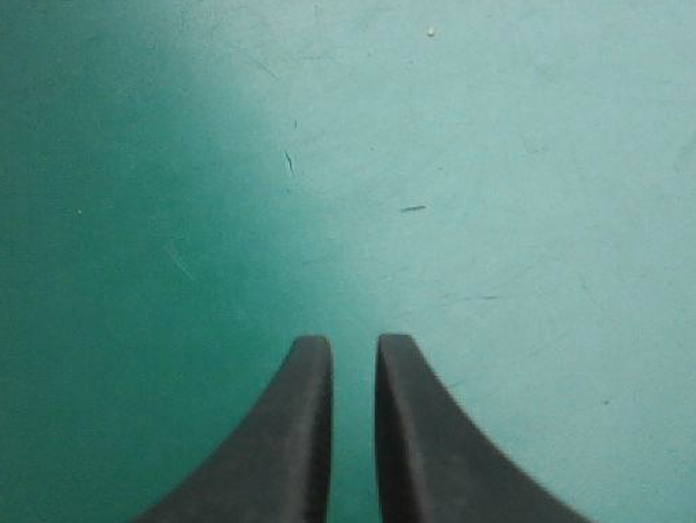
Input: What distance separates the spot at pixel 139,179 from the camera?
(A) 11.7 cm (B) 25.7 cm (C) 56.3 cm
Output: (B)
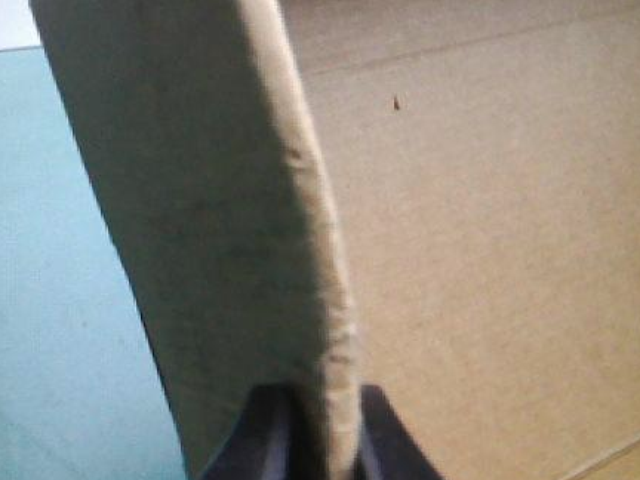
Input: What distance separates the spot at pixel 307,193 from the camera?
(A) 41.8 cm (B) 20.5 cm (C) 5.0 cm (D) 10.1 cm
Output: (D)
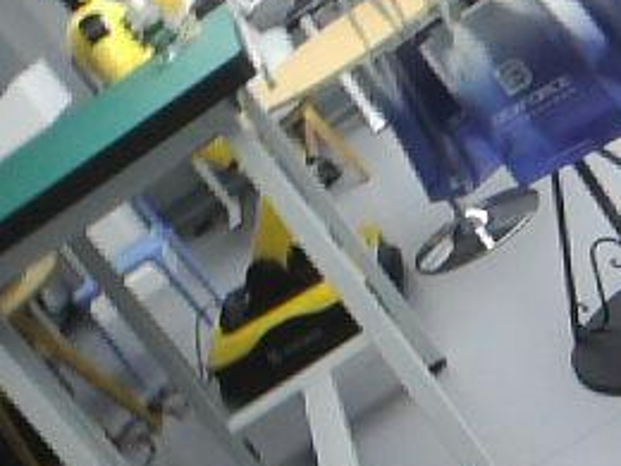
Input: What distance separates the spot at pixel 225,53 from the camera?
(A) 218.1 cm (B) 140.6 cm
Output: (A)
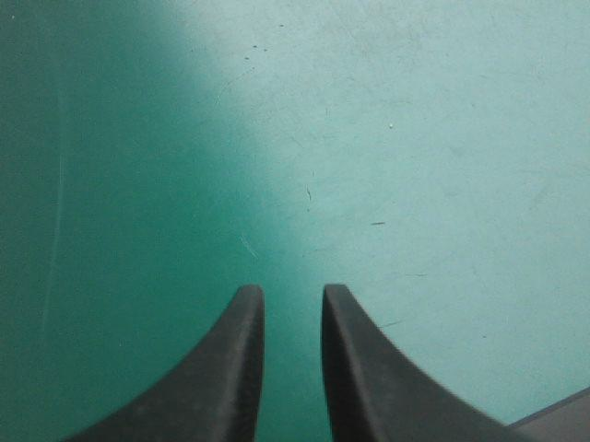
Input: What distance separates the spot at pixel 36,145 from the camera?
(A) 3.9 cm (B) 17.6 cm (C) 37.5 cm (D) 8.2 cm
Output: (C)
